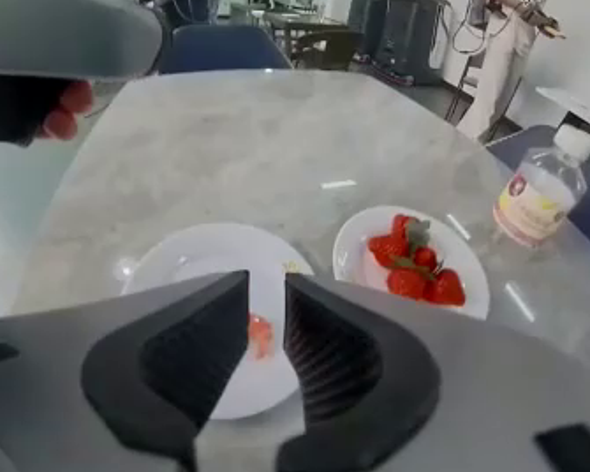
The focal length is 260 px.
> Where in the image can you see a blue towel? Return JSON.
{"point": null}
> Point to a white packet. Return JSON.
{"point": null}
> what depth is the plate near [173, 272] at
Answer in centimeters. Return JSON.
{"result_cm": 22.3}
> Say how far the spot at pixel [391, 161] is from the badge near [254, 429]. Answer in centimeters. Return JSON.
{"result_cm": null}
